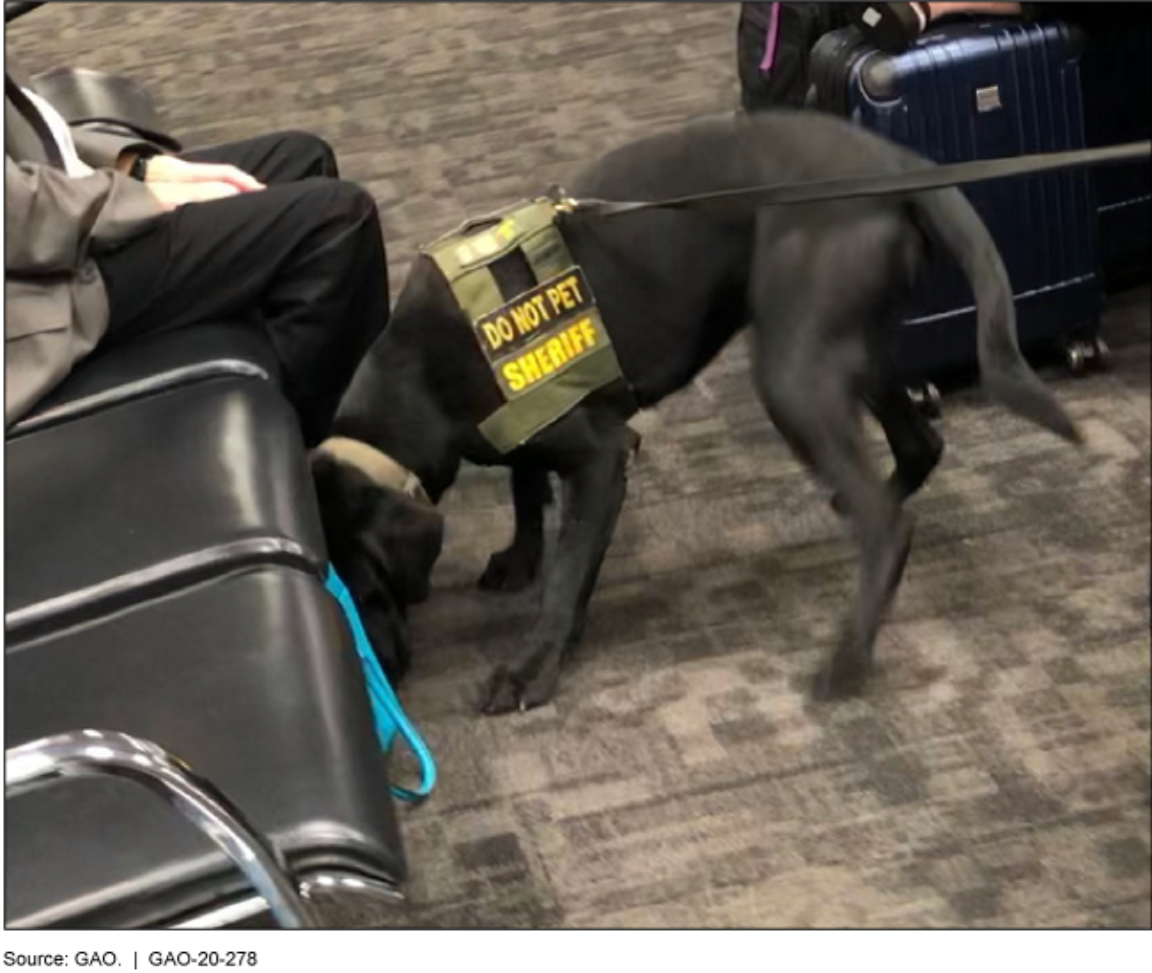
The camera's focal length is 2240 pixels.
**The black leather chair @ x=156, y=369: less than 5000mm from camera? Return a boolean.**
true

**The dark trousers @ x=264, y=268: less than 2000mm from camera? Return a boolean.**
false

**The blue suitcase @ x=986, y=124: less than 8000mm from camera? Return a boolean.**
true

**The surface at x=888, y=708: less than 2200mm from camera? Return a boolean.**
false

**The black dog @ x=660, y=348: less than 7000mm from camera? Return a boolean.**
true

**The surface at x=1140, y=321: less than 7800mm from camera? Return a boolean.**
true

